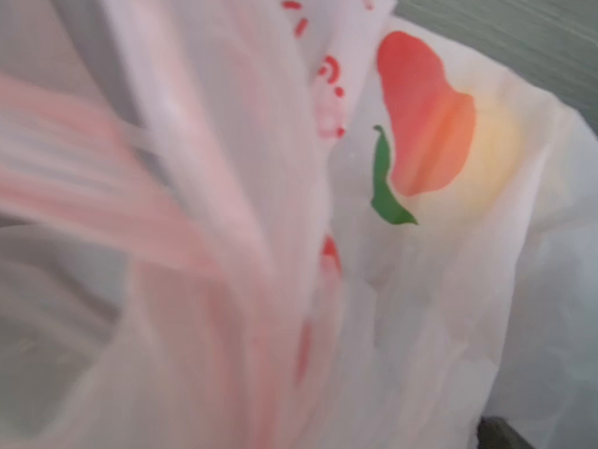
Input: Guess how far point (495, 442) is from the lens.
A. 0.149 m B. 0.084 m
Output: B
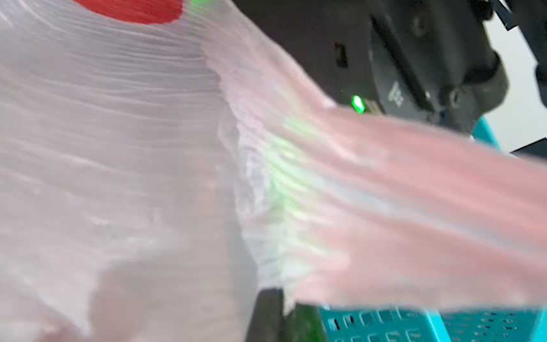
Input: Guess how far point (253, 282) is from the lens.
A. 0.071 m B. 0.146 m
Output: B
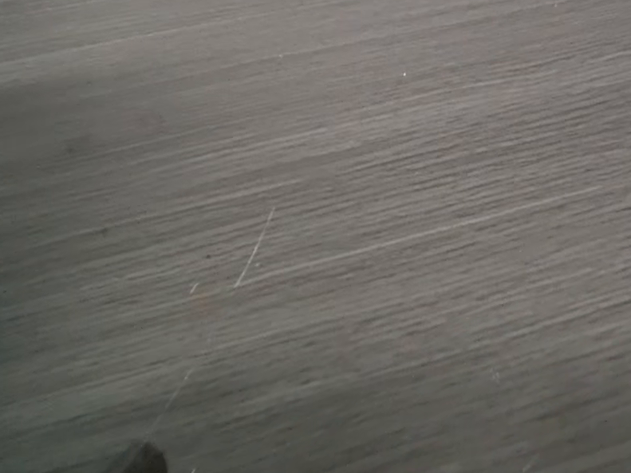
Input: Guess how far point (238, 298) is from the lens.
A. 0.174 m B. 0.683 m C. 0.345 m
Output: A
